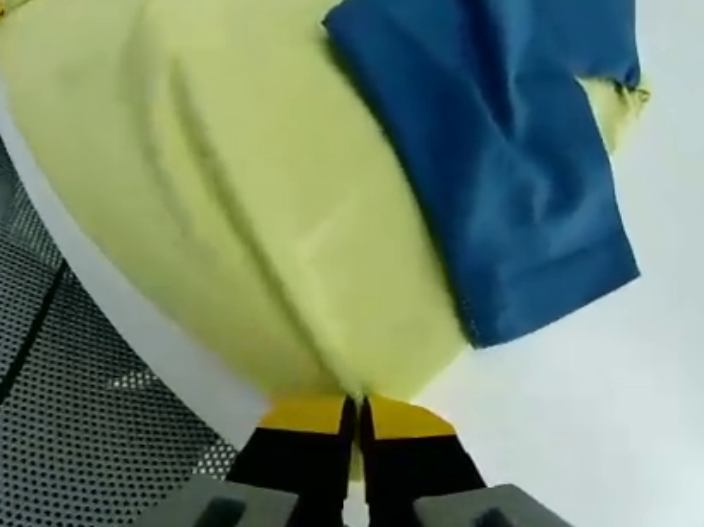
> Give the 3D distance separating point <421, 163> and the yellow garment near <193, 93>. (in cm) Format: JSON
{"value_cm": 9.4}
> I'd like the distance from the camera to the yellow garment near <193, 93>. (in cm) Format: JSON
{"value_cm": 12.3}
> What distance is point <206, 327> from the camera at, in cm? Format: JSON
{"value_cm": 12.4}
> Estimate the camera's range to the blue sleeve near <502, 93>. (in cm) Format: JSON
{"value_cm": 11.8}
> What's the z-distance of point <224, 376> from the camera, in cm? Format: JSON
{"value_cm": 12.4}
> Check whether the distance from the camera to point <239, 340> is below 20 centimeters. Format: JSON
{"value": true}
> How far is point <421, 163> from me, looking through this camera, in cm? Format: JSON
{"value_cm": 12.1}
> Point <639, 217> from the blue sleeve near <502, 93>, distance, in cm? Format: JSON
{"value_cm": 8.9}
